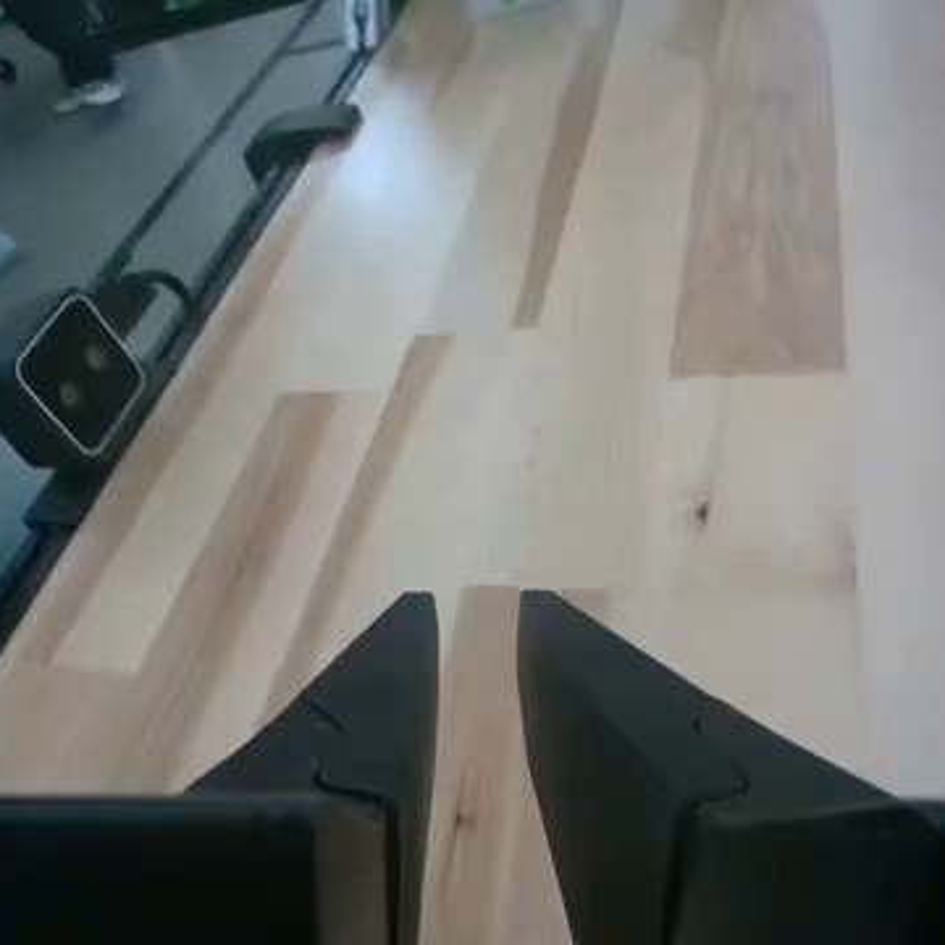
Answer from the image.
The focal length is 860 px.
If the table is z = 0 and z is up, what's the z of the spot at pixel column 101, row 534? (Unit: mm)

0 millimeters

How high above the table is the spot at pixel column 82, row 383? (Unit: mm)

30 millimeters

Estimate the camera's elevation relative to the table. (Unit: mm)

176 millimeters

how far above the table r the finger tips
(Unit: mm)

85 millimeters

